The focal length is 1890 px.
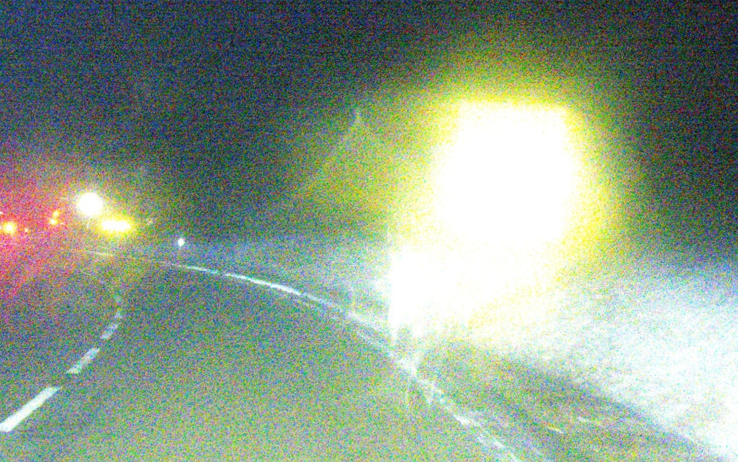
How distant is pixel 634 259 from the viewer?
88.3 feet

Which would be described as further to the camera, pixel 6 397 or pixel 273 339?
pixel 273 339

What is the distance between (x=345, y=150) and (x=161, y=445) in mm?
13834

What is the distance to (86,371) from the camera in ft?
66.7

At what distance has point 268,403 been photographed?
53.0ft

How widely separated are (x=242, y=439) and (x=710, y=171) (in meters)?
14.3

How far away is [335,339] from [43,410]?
37.0 feet

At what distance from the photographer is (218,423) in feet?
49.3

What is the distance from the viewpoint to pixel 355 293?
2722cm

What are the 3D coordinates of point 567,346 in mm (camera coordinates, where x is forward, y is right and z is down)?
(22379, 2352, 1356)

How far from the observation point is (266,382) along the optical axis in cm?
1882

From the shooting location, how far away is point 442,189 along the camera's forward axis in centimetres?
2719

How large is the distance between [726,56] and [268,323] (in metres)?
7.46

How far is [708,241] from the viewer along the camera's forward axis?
87.9 feet

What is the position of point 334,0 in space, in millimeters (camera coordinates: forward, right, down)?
(27089, -500, -3268)

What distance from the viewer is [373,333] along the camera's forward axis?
1061 inches

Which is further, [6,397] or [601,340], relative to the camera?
[601,340]

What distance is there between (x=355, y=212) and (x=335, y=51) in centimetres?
230

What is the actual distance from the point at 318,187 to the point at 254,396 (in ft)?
32.2

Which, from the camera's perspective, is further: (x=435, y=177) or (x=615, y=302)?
(x=435, y=177)

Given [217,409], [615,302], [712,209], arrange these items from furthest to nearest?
1. [712,209]
2. [615,302]
3. [217,409]

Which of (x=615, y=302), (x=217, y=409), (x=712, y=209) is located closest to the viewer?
(x=217, y=409)

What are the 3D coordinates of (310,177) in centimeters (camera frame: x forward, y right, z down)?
(2709, -84, -77)
